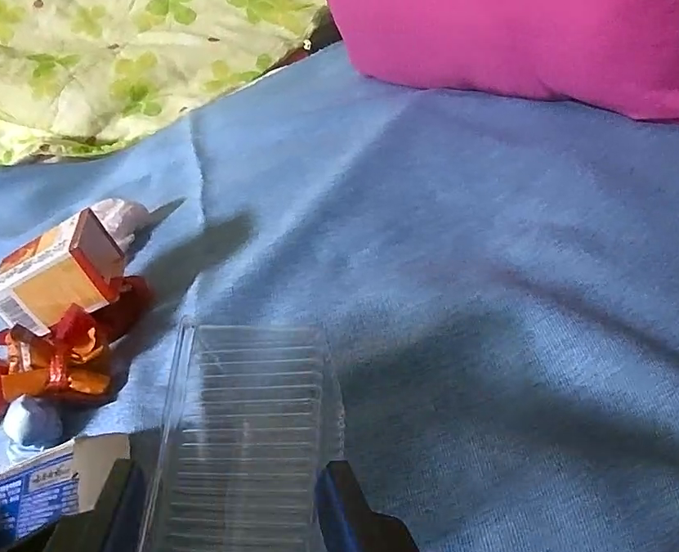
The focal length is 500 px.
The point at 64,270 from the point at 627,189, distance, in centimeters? Around 33.3 cm.
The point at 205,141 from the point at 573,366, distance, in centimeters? Around 44.1 cm.
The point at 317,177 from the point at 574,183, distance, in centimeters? Around 17.8 cm.
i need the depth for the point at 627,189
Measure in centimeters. I'd estimate 25.7 cm.
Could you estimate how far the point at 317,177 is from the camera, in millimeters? Its depth is about 359 mm.
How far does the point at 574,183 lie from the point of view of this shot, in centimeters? Somewhere near 27.6 cm.
